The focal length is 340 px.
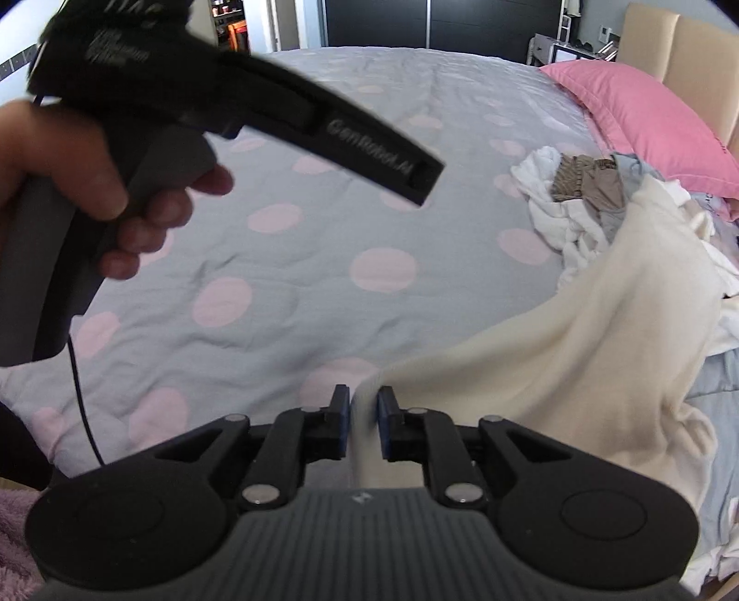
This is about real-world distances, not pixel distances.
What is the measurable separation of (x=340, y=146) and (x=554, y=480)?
119 millimetres

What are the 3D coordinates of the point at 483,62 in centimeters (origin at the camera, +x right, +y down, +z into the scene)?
(49.6, -102.7, 108.8)

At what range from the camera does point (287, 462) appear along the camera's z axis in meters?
0.067

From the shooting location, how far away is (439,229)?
42.9 cm

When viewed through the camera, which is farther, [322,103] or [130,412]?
[130,412]

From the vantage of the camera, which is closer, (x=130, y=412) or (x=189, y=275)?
(x=130, y=412)

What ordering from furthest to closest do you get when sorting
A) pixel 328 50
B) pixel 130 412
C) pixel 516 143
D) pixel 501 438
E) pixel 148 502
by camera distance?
pixel 328 50 → pixel 516 143 → pixel 130 412 → pixel 501 438 → pixel 148 502

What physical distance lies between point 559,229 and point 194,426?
0.477 metres

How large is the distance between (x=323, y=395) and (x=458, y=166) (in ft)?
1.440

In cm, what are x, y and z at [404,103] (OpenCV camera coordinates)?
(10.0, -50.4, 72.5)

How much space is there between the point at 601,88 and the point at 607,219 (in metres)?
0.721

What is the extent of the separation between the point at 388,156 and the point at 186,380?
291 millimetres

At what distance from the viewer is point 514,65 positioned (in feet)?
3.628

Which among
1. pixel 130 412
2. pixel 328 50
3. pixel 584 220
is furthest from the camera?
pixel 328 50

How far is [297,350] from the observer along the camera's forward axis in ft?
1.077

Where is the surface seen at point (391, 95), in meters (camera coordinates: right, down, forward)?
(0.072, -0.554, 0.762)

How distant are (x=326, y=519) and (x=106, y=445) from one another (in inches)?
13.72

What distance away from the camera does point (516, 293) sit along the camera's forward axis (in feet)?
1.184

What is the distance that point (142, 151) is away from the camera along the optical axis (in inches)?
3.44

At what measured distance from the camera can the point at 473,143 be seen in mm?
591

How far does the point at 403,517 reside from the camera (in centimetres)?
5.0

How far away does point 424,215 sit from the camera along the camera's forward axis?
0.447 meters

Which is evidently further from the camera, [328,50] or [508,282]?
[328,50]
